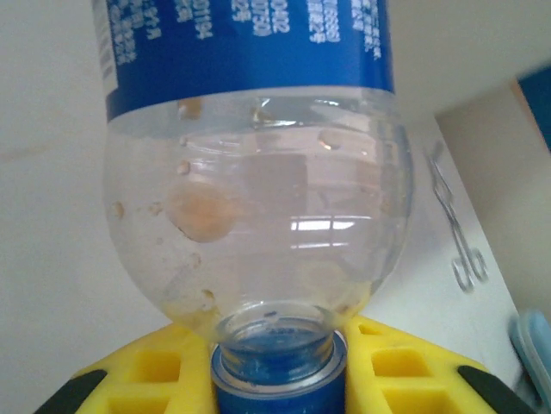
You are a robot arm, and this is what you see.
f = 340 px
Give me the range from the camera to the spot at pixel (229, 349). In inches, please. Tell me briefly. It's roughly 2.6 in from the lens.
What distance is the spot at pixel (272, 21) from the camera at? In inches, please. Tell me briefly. 2.4 in or so.
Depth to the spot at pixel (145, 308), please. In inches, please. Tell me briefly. The camera is 8.4 in from the spot at pixel (145, 308).
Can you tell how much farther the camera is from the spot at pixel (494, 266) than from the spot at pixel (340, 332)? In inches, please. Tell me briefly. Just about 20.2 in.
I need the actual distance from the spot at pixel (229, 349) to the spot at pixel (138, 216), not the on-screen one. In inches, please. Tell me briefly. Straight line: 1.3 in.
